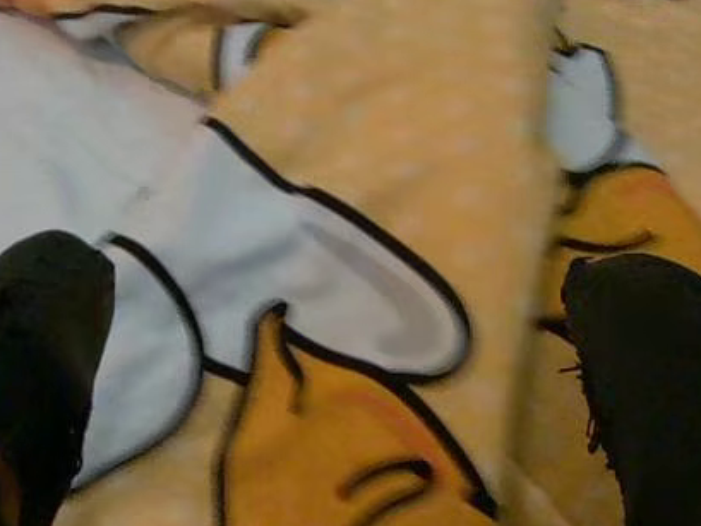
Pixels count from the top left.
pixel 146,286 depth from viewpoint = 28.2 cm
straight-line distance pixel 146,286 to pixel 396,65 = 15.9 cm
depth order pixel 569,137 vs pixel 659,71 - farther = pixel 659,71
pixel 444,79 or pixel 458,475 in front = pixel 458,475
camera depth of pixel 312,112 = 32.1 cm
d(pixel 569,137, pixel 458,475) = 19.4 cm
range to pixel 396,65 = 33.6 cm
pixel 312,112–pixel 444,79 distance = 6.4 cm
